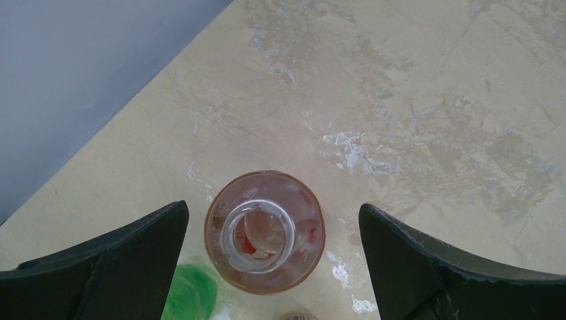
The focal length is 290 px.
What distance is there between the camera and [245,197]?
0.132 metres

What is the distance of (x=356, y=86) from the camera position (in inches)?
12.38

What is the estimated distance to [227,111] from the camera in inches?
12.33

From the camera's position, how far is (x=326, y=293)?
27.9 cm

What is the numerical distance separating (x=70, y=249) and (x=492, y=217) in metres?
0.340

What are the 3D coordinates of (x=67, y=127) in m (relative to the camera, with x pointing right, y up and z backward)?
(-0.235, 0.037, -0.306)

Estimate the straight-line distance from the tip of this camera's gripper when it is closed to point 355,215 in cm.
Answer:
16.5

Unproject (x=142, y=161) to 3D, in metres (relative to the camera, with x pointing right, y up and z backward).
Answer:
(-0.154, 0.000, -0.306)

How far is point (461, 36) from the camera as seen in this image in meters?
0.322

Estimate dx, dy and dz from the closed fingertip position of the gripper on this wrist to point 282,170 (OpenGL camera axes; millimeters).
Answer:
(3, 15, -152)

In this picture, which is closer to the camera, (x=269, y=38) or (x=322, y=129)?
(x=322, y=129)

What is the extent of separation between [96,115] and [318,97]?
24.9cm

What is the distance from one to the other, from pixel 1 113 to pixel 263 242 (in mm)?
278

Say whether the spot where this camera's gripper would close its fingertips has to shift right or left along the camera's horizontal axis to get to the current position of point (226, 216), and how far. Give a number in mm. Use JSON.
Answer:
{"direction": "left", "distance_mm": 19}

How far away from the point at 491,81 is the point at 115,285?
0.378 m

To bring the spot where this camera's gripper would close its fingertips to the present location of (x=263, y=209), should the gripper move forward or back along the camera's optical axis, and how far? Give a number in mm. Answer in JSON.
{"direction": "back", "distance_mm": 24}

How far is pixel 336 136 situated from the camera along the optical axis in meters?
0.305

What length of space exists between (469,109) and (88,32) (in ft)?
1.257

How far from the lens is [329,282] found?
0.280m

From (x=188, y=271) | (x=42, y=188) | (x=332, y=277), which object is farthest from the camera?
(x=42, y=188)

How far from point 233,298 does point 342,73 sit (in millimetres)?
260

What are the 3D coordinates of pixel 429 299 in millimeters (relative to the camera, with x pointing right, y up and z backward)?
(38, -37, -77)

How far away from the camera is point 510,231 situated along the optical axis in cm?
28.4

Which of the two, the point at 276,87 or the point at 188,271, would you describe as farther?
the point at 276,87

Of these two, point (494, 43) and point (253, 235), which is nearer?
point (253, 235)

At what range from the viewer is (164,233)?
0.121 meters

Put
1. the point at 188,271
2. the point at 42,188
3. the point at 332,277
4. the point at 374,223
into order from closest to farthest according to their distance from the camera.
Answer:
the point at 374,223
the point at 188,271
the point at 332,277
the point at 42,188
